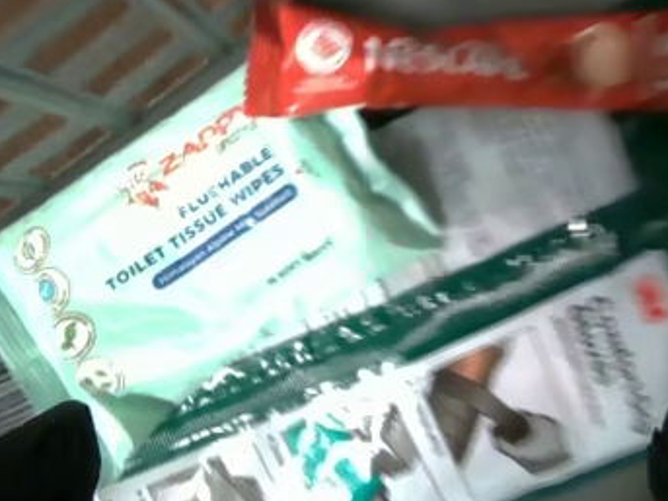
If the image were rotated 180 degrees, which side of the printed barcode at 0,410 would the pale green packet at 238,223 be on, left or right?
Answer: Left.
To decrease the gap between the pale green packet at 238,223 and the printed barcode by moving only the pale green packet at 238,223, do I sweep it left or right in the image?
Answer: Left.
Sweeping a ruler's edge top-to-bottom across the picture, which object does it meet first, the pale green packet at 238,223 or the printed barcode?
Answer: The pale green packet.
